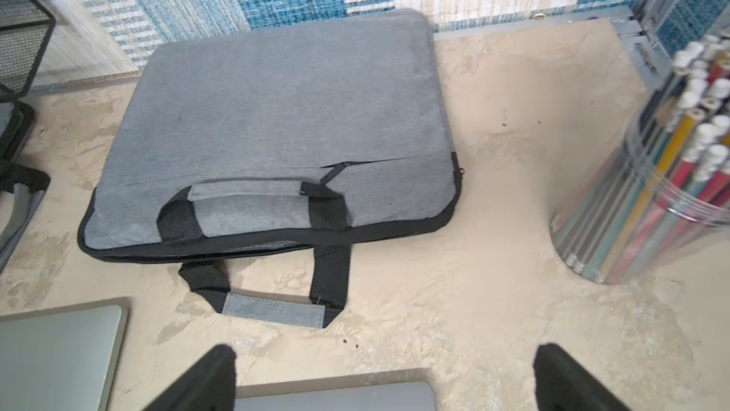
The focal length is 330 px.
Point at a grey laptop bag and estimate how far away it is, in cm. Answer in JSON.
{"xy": [282, 144], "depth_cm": 36.9}
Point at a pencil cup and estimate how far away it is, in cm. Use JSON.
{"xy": [638, 213], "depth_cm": 20.8}
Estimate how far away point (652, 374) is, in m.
0.266
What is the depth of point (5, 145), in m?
0.444
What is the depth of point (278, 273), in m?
0.335
